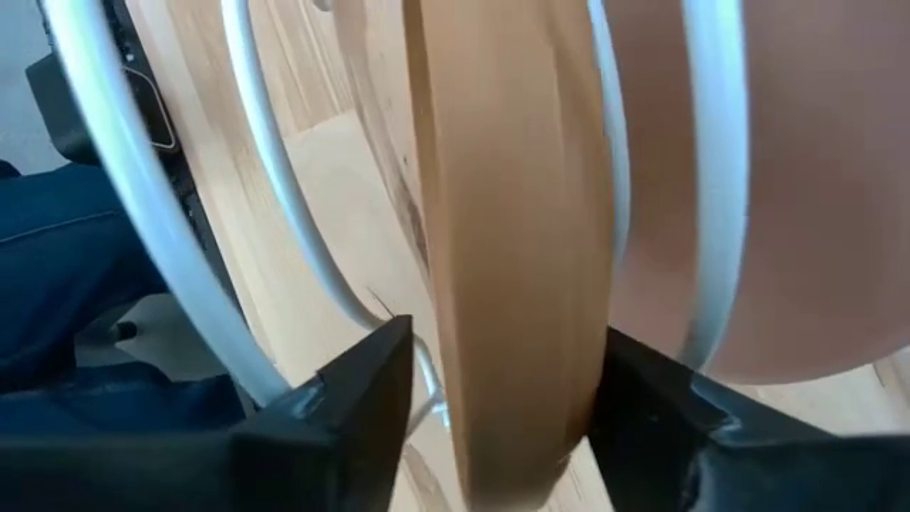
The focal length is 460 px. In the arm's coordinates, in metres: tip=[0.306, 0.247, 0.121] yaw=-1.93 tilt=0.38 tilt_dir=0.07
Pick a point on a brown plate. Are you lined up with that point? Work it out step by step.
Brown plate: pixel (498, 214)
Where the gripper would land: (500, 332)
Gap right in the picture ~ 0.004 m
Gap up in the picture ~ 0.025 m
Picture right, in the arm's axes = (cos(yaw), sin(yaw)) = (cos(-1.93), sin(-1.93)) = (-0.352, -0.936)
Picture up, in the arm's axes = (-sin(yaw), cos(yaw)) = (0.936, -0.352)
Move = gap right * picture right + gap up * picture up = 0.004 * (-0.352, -0.936) + 0.025 * (0.936, -0.352) = (0.022, -0.013) m
New position = tip + move = (0.306, 0.247) + (0.022, -0.013) = (0.328, 0.234) m
Distance to move = sqrt(0.022**2 + (-0.013)**2) = 0.026 m
Lined up (within 0.02 m)? 0.026 >= 0.02, so no
